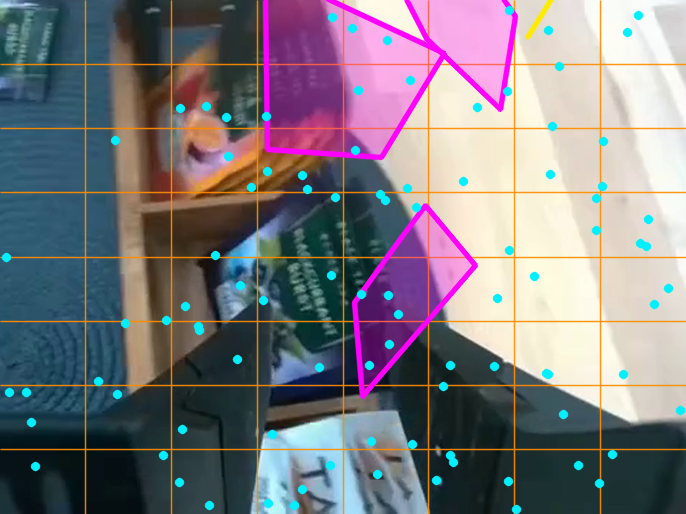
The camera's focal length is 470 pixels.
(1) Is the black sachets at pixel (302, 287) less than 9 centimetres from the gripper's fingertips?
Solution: yes
